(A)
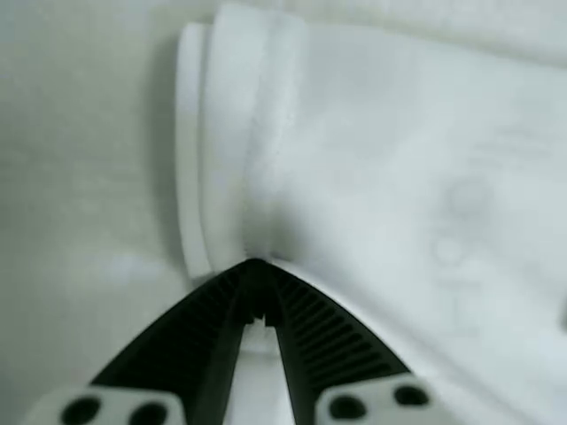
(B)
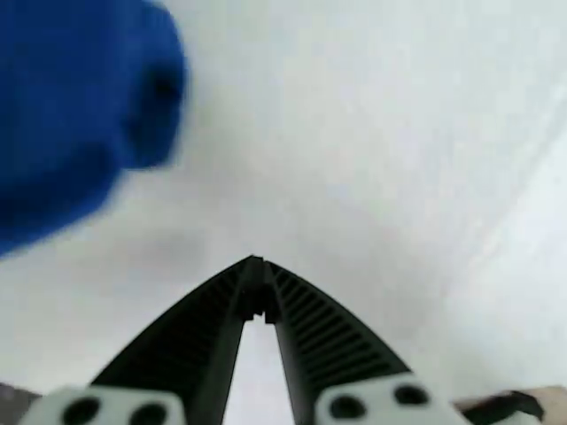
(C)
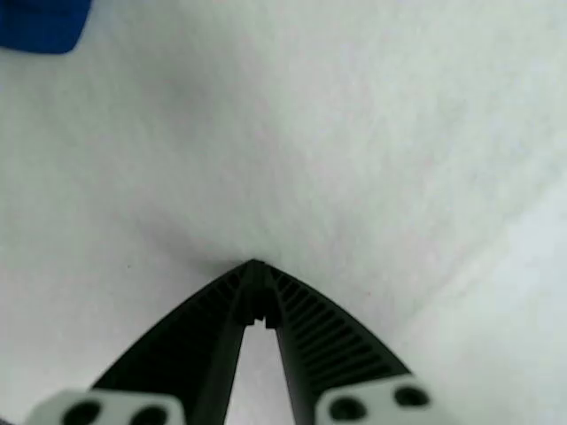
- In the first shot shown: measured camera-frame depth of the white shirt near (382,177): 15.0 cm
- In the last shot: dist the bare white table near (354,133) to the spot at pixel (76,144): 7.3 cm
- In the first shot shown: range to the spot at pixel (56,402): 7.8 cm
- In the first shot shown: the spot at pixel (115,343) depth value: 15.0 cm
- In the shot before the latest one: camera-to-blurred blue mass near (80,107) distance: 13.3 cm
